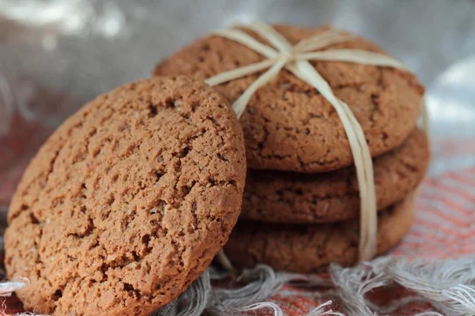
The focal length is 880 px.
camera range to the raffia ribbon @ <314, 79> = 221 mm
